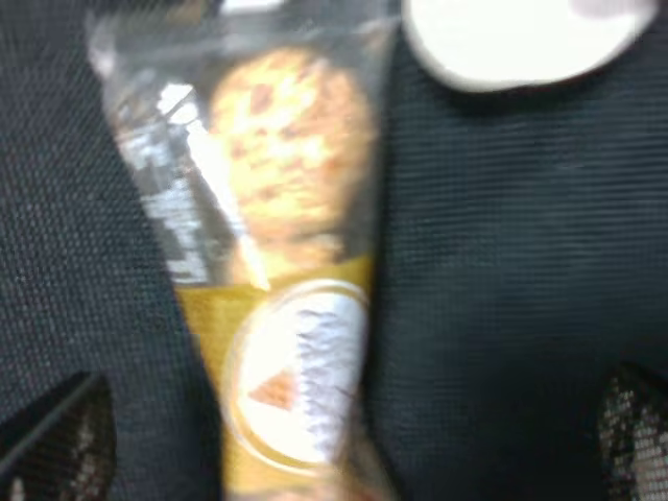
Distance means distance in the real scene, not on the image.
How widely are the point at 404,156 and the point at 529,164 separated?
0.028 meters

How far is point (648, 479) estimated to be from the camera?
94 mm

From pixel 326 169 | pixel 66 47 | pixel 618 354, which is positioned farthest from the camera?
pixel 618 354

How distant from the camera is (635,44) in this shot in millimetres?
135

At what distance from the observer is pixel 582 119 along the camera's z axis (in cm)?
14.0

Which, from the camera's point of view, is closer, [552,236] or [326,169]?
[326,169]

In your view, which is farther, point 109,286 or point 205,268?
point 109,286

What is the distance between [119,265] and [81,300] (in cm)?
1.3

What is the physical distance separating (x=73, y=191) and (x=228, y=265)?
0.050m

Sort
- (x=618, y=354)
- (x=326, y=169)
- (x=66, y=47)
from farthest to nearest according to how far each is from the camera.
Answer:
(x=618, y=354)
(x=66, y=47)
(x=326, y=169)

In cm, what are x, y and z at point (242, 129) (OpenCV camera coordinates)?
(-1.6, -2.1, 11.1)

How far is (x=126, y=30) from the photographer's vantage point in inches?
5.01

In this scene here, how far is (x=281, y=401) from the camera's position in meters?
0.123

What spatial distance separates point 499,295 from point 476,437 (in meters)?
0.039

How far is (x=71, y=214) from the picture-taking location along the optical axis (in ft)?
0.476

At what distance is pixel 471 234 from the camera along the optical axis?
0.485ft

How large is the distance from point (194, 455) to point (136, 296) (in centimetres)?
4.5

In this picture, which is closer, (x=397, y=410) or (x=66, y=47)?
(x=66, y=47)

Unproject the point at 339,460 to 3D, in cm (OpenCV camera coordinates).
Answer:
(0.1, 4.4, 13.4)

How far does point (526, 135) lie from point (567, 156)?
1.1cm

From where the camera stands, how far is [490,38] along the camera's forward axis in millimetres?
121

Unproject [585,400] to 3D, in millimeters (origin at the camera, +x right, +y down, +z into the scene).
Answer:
(62, 37, 161)

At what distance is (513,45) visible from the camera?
0.121 metres
